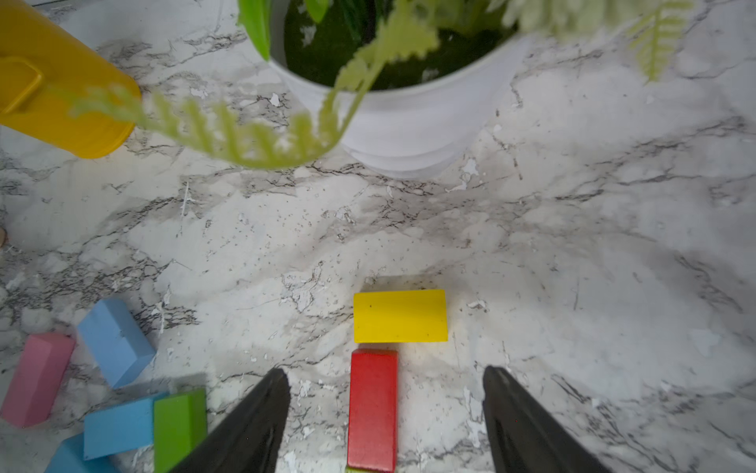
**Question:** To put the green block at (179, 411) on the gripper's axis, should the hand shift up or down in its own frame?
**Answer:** Down.

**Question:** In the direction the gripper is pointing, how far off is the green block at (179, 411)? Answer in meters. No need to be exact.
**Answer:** Approx. 0.05 m.

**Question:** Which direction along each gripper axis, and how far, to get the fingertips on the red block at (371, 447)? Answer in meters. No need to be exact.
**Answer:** Left: 0.01 m, then down: 0.09 m, then forward: 0.03 m.

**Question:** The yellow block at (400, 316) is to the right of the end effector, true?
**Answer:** Yes.

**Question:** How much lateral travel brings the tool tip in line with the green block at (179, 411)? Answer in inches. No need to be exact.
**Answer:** Left: 6 in.

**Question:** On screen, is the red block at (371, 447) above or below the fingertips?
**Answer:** Below.

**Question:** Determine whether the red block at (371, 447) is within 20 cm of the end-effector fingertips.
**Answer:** Yes.

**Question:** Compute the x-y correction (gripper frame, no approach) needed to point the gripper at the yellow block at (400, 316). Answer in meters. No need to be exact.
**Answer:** Right: 0.01 m, then down: 0.03 m.

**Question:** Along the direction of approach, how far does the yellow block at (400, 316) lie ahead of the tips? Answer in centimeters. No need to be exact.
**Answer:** Approx. 7 cm.

